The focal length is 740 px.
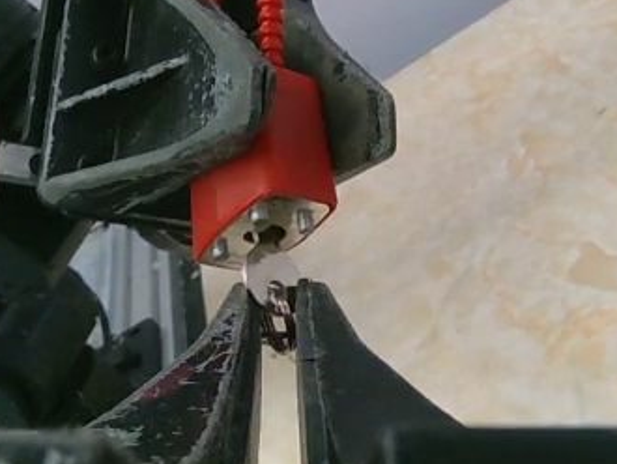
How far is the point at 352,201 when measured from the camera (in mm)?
565

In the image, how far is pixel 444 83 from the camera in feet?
2.009

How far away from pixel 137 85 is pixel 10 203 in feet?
0.548

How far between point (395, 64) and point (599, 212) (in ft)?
1.191

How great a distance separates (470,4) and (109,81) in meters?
0.606

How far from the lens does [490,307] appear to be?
418 millimetres

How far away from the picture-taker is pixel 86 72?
7.09 inches

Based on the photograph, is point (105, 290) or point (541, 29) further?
point (105, 290)

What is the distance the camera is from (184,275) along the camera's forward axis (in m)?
0.630

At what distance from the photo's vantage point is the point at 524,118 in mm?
522

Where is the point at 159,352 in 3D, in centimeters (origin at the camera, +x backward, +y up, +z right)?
(-55.3, -9.0, -11.1)

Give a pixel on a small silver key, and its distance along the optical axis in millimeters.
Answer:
(266,285), 140 millimeters

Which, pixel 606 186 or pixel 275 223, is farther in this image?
pixel 606 186

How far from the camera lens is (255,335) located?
126 millimetres

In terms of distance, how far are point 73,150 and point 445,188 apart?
1.226ft

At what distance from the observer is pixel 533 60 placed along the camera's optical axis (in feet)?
1.854

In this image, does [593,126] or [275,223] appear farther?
[593,126]

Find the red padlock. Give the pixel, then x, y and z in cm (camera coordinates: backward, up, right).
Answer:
(270, 178), at (-12.3, 0.9, -0.6)

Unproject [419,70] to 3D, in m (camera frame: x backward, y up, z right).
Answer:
(-0.650, 0.145, 0.099)
